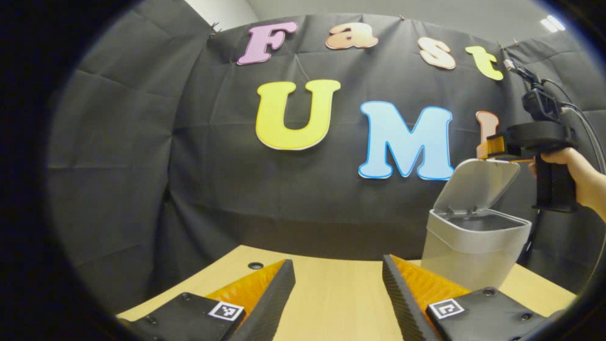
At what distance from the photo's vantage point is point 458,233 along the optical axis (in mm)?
253

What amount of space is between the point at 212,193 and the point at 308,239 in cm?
48.1

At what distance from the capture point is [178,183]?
86.2 centimetres

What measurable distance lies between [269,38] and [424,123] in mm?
921

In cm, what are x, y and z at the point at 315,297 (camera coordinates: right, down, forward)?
(1.7, 40.7, 44.7)

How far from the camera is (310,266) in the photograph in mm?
653

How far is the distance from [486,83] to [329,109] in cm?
88.4

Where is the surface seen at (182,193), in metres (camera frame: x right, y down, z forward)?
(-0.621, 0.124, 0.859)

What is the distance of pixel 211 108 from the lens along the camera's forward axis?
2.765 feet

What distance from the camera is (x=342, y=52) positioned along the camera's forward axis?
737 mm

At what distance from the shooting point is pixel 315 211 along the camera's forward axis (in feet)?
2.403

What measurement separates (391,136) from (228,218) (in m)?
0.784

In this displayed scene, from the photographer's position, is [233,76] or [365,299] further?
[233,76]

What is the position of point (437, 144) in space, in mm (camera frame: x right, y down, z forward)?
(520, -121, 631)

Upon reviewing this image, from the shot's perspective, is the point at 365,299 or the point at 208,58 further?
the point at 208,58

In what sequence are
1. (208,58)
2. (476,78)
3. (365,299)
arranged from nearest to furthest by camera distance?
(365,299) → (476,78) → (208,58)

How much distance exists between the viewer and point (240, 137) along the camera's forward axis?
0.801m

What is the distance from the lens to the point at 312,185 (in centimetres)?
73.5

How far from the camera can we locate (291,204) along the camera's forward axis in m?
0.749

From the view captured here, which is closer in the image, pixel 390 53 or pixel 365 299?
pixel 365 299

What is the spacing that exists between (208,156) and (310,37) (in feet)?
2.666

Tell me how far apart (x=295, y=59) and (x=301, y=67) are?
70mm

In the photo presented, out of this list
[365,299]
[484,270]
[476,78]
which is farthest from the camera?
[476,78]
